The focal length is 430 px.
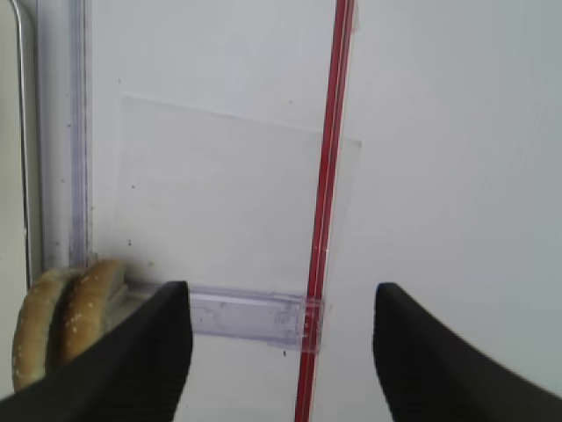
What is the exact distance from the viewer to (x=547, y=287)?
0.938 feet

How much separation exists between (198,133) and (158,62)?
49 millimetres

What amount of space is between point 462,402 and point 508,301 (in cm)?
25.8

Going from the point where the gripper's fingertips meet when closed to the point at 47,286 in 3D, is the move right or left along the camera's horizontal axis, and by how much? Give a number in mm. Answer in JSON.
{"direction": "left", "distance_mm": 123}

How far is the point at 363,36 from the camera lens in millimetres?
262

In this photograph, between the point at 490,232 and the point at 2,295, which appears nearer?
the point at 490,232

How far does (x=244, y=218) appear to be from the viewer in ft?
0.946

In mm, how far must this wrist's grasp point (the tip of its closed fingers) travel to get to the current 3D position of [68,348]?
164

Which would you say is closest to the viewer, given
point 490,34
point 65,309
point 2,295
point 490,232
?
point 65,309

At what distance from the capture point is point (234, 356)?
1.016 feet

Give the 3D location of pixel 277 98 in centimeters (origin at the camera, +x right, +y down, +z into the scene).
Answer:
(-0.4, -6.3, 27.2)

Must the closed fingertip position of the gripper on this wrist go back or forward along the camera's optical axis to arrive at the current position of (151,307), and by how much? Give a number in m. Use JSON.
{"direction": "back", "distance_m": 0.020}

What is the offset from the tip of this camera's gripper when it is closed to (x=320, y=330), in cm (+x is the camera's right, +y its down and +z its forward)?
(2.7, 6.0, 18.2)

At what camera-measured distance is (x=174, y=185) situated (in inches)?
11.29

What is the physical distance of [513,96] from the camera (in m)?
0.264

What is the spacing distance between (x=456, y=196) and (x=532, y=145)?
0.179ft

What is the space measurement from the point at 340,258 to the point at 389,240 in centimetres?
3.5

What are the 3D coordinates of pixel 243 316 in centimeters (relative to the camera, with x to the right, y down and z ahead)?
(-2.8, 8.3, 30.3)

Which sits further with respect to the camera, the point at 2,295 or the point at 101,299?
the point at 2,295

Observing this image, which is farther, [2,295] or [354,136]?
[2,295]

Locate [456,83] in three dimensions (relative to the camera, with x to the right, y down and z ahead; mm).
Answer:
(106, -70, 264)

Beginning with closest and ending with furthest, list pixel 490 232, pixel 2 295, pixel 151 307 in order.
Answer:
pixel 151 307, pixel 490 232, pixel 2 295

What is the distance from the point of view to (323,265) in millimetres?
292

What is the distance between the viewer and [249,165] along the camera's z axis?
0.922ft

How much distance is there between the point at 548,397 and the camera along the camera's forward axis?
67mm

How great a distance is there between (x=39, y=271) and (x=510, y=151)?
12.73 inches

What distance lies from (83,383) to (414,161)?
0.790ft
